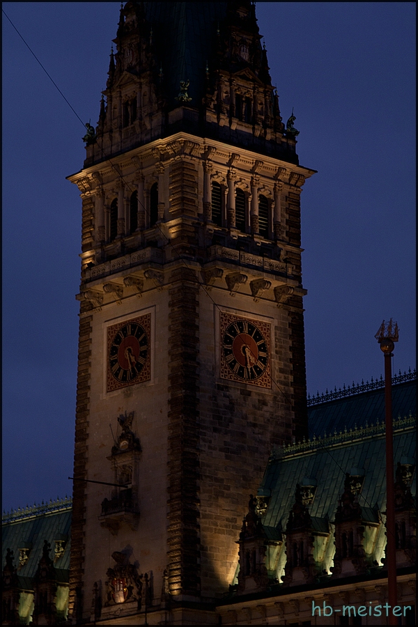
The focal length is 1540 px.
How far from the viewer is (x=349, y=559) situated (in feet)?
256

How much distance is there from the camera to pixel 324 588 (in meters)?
78.2

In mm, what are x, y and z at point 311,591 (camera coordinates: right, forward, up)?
(5213, 78750, -14181)

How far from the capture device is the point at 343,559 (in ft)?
257

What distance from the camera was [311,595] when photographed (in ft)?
259

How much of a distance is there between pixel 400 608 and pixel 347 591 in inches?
140

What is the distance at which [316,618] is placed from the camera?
258 ft

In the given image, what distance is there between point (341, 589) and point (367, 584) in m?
1.85

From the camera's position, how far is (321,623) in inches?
3086

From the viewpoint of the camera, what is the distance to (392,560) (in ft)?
200

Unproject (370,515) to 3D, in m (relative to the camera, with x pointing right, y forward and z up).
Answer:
(8.35, 79.44, -10.43)

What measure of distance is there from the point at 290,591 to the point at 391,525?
55.4 ft

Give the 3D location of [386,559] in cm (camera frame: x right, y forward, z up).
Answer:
(884, 7688, -1225)

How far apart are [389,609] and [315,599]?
1163 cm

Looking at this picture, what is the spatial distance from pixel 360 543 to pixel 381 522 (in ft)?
6.19

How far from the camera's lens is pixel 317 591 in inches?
3093

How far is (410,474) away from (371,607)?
738cm

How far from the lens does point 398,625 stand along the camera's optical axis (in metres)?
74.1
